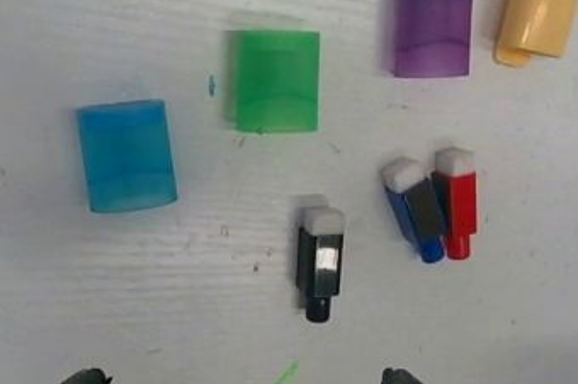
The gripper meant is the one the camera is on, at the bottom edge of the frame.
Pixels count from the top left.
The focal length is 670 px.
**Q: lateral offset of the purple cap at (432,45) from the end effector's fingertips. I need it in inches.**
2.2 inches right

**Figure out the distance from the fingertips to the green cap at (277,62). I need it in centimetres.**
9.9 centimetres

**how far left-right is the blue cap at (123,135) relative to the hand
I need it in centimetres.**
3.7 centimetres left

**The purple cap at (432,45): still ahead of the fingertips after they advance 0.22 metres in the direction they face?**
no

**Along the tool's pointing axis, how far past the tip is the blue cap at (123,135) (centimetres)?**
7.5 centimetres

